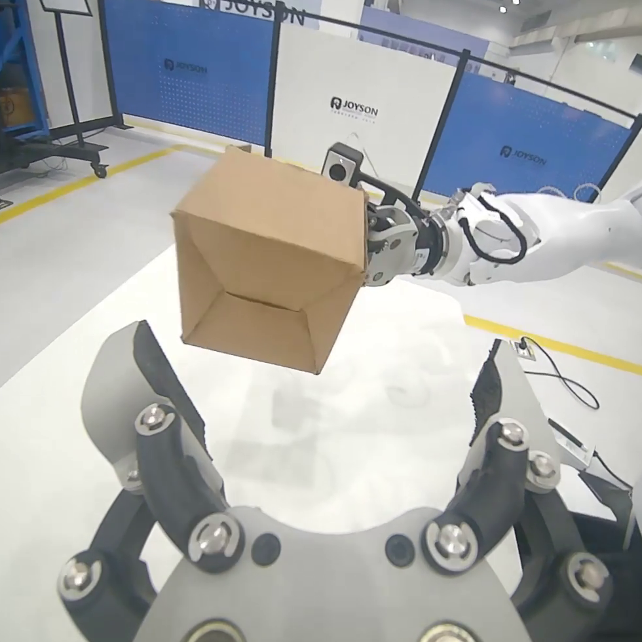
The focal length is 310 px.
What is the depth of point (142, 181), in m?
2.144
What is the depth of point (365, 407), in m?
0.421
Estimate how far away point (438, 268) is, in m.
0.322
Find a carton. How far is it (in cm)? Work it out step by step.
Position in the image: (272, 241)
Edge pixels: (175, 237), (363, 284)
Size in the image = √((363 - 175)² + (284 - 237)²) = 194 px
Physical size ≈ 7.7 cm
Depth = focal length × physical size / size in the image = 310 × 7.7 / 194 = 12.3 cm
